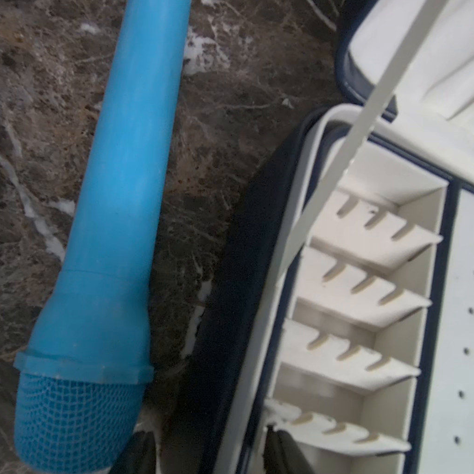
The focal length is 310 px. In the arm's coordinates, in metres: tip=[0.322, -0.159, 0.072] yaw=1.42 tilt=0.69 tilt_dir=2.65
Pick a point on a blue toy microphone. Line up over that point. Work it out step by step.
Blue toy microphone: pixel (117, 191)
Going straight down, the gripper lands at: (209, 444)
Gap right in the image ≈ -0.032 m
Gap up in the image ≈ 0.083 m
Image right, in the arm's axes = (cos(yaw), sin(yaw)) = (cos(1.42), sin(1.42)) = (0.150, 0.989)
Image up, in the arm's axes = (-sin(yaw), cos(yaw)) = (-0.989, 0.150)
Move = gap right × image right + gap up × image up = -0.032 × (0.150, 0.989) + 0.083 × (-0.989, 0.150) = (-0.087, -0.019) m
Target = tip + move = (0.322, -0.159) + (-0.087, -0.019) = (0.235, -0.178) m
Distance to move = √((-0.087)² + (-0.019)²) = 0.089 m
Lined up already (within 0.02 m)? 0.089 ≥ 0.02, so no
